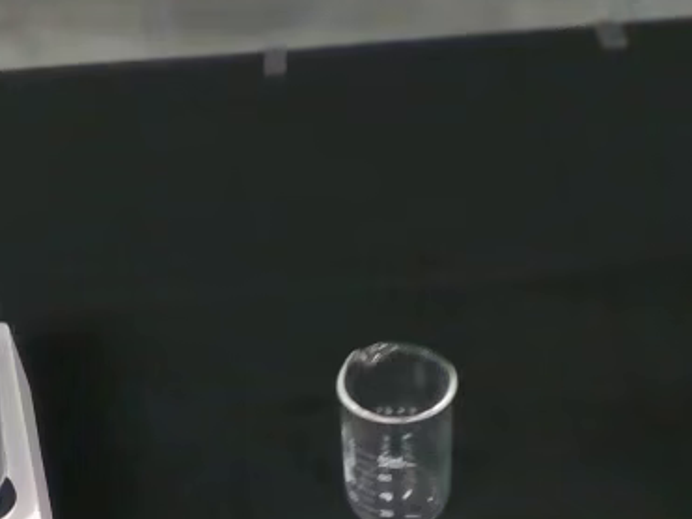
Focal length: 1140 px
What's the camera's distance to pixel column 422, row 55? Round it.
The camera is 93 centimetres from pixel column 422, row 55.

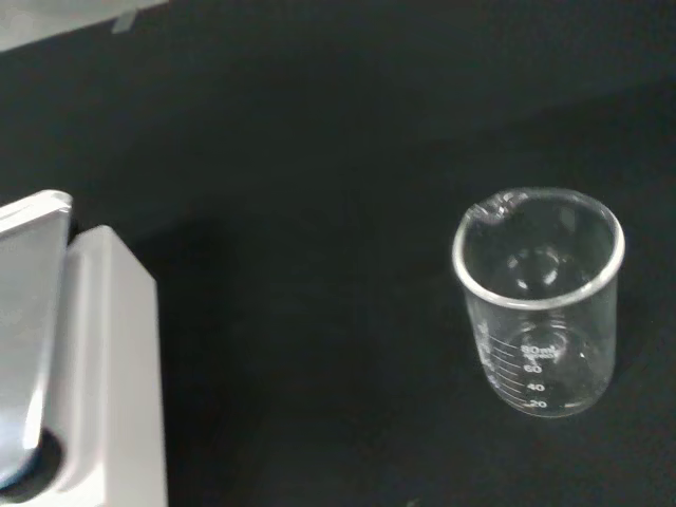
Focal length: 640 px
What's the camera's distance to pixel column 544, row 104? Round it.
The camera is 38 centimetres from pixel column 544, row 104.

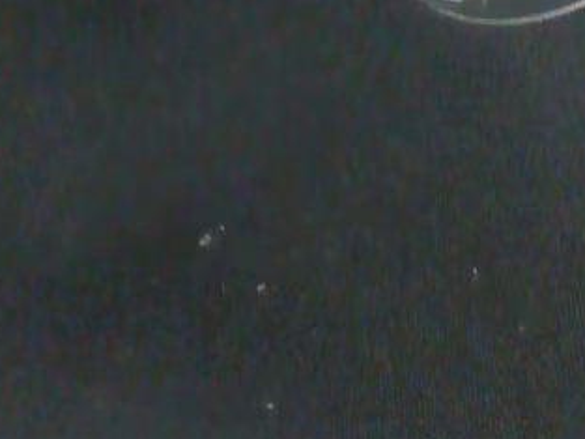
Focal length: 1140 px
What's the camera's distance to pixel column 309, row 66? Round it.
The camera is 20 centimetres from pixel column 309, row 66.

